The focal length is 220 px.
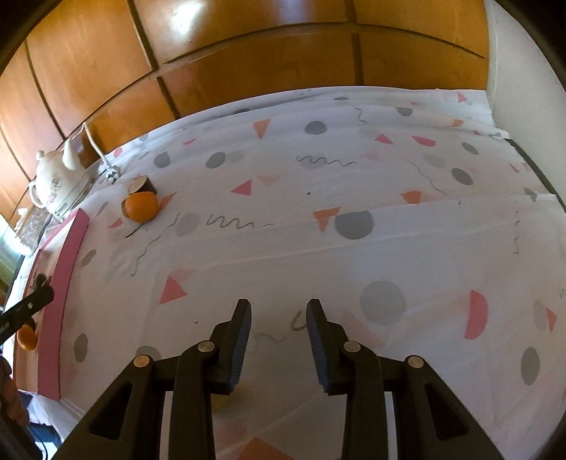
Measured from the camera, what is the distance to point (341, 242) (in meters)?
0.155

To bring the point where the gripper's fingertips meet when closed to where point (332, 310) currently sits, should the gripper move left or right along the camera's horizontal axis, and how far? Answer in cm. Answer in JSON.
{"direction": "right", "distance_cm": 3.2}

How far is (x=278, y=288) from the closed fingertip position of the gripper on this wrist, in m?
0.016

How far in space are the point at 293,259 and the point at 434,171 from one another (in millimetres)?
188

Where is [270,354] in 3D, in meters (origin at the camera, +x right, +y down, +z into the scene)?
(-0.005, 0.064, 0.117)

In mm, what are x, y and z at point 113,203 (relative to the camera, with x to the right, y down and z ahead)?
(-259, -68, 266)

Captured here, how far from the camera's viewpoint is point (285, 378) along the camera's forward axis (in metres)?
0.107

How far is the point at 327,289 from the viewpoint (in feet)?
0.446

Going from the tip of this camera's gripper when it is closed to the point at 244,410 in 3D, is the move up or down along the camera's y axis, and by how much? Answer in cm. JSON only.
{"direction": "down", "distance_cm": 5.7}

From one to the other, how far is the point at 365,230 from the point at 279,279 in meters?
0.075

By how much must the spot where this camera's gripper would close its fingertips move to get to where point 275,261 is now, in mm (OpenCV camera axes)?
(-3, -26, 28)

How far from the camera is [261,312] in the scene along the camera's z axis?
0.135m

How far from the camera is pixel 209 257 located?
17.2 centimetres

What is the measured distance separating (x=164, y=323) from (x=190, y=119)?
1.320 feet

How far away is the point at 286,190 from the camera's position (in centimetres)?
20.3

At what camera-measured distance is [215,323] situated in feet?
0.444

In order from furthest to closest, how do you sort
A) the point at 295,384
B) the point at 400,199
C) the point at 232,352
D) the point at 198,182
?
the point at 198,182, the point at 400,199, the point at 295,384, the point at 232,352

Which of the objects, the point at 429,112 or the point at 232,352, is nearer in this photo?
the point at 232,352

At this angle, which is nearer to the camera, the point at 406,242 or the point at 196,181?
the point at 406,242

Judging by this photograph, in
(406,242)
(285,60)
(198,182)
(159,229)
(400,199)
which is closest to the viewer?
(406,242)

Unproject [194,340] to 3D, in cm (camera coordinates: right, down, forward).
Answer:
(-5.6, 6.3, 12.9)

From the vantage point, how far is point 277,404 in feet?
0.320

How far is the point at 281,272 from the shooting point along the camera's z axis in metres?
0.150

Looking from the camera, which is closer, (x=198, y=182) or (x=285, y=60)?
(x=198, y=182)

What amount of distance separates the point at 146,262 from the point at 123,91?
436mm

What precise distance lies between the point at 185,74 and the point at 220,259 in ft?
1.318

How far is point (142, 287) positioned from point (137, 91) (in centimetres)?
43.8
